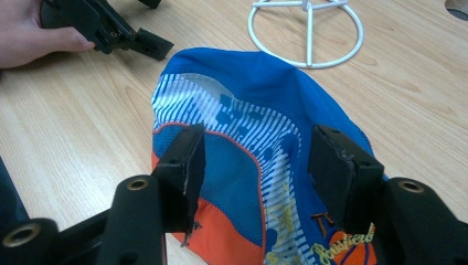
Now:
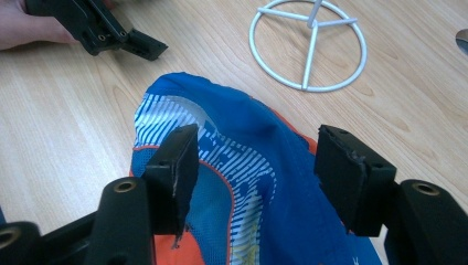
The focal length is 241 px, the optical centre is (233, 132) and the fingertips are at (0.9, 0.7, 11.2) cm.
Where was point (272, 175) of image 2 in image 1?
[294, 131]
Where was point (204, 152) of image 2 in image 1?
[223, 126]
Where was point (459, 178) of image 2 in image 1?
out of view
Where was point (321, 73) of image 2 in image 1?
[322, 51]
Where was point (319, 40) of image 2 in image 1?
[315, 23]
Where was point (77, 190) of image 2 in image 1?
[100, 185]
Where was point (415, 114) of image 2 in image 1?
[423, 75]
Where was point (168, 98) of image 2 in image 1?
[182, 77]
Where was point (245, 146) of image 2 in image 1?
[263, 108]
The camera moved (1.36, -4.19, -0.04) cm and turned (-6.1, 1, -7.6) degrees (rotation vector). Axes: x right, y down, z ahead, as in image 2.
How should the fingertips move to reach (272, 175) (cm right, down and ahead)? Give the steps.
Same point in image 1: (294, 131)
Lens distortion: small
With the camera's turn undone = (294, 131) rotated by (6.1, -1, 7.6) degrees = (291, 113)
Parallax in y = 113 − 175 = -62 px
Pixels from centre = 113 − 132 = -19 px
Depth = (focal length × move down − pixels from centre × move ahead) ÷ parallax = (241 × (-4.19) − (-19) × (-0.04)) ÷ (-62) = (-1009.79 − 0.76) ÷ (-62) = -1010.55 ÷ (-62) = 16.3 cm
Right of the camera = (x − centre x) × depth ÷ focal length = (272 − 233) × 16.3 ÷ 241 = 2.6 cm
Down from the camera = (y − centre y) × depth ÷ focal length = (175 − 132) × 16.3 ÷ 241 = 2.9 cm
Offset = (right, down, depth) − fingertips = (2.6, 2.9, 16.3) − (0.9, 0.7, 11.2) = (1.7, 2.2, 5.1) cm
Between the fingers? no
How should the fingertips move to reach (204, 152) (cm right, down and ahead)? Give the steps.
Same point in image 1: (223, 126)
Lens distortion: small
With the camera's turn undone = (223, 126) rotated by (6.1, -1, 7.6) degrees = (221, 99)
Parallax in y = 99 − 152 = -53 px
Pixels from centre = 99 − 132 = -33 px
Depth = (focal length × move down − pixels from centre × move ahead) ÷ parallax = (241 × (-4.19) − (-33) × (-0.04)) ÷ (-53) = (-1009.79 − 1.32) ÷ (-53) = -1011.11 ÷ (-53) = 19.1 cm
Right of the camera = (x − centre x) × depth ÷ focal length = (204 − 233) × 19.1 ÷ 241 = -2.3 cm
Down from the camera = (y − centre y) × depth ÷ focal length = (152 − 132) × 19.1 ÷ 241 = 1.6 cm
Offset = (right, down, depth) − fingertips = (-2.3, 1.6, 19.1) − (0.9, 0.7, 11.2) = (-3.2, 0.9, 7.9) cm
Between the fingers? no
